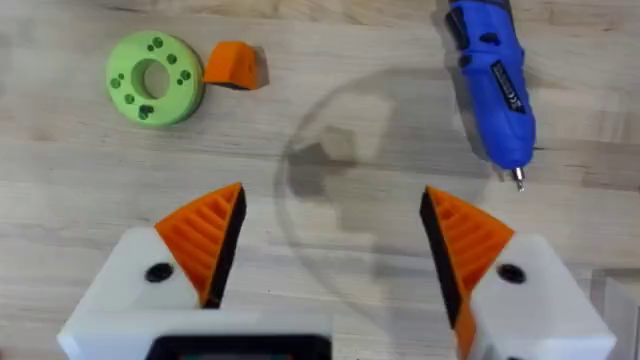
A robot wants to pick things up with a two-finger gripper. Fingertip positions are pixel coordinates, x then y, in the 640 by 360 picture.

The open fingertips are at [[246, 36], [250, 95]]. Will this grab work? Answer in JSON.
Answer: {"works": false, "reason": "slips"}

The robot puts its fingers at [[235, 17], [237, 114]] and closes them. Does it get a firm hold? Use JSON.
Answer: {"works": true}

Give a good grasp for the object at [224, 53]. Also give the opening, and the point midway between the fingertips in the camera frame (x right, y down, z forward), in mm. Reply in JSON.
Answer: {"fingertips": [[189, 67], [266, 61]], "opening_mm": 65, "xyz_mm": [-80, -91, 304]}

